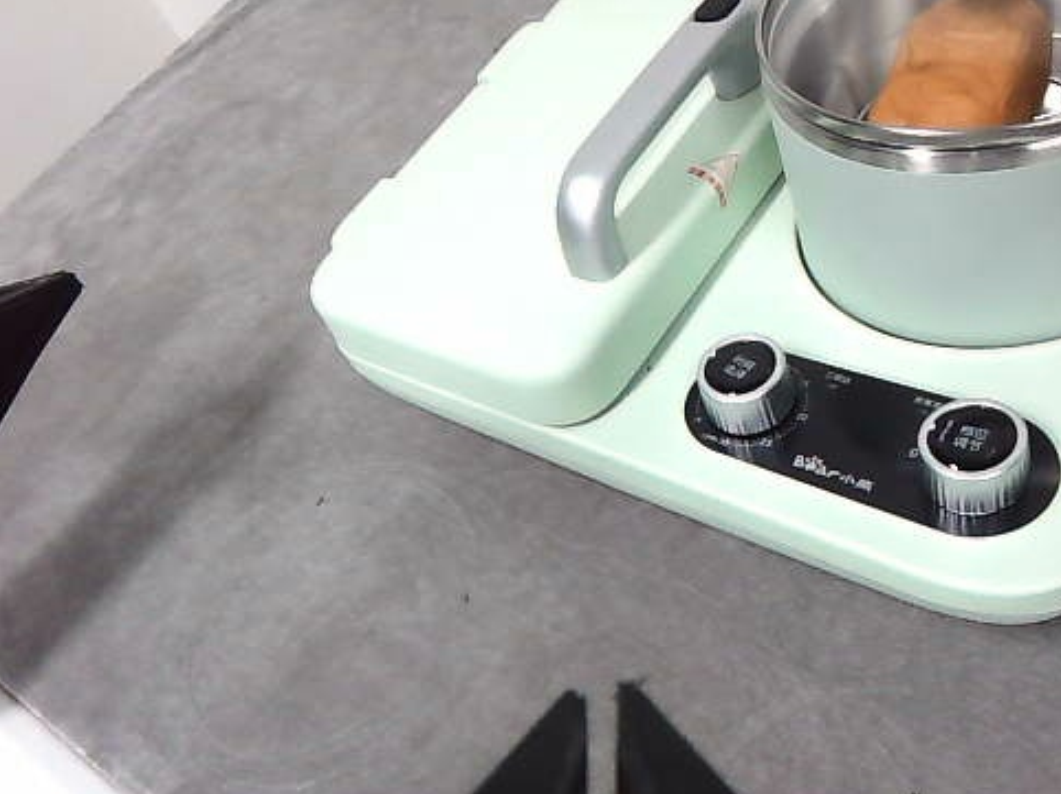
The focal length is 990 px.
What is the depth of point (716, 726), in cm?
36.6
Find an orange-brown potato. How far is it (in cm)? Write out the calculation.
Location: (971, 58)
Opposite edges: (897, 59), (1048, 59)
Size in pixels = 1048 - 897 = 151 px
Physical size ≈ 5.1 cm
Depth = focal length · physical size / size in pixels = 990 · 5.1 / 151 = 33.4 cm
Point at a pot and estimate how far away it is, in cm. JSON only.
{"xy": [1035, 229], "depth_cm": 30.8}
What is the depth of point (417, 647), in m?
0.429
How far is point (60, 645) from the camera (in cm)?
49.9
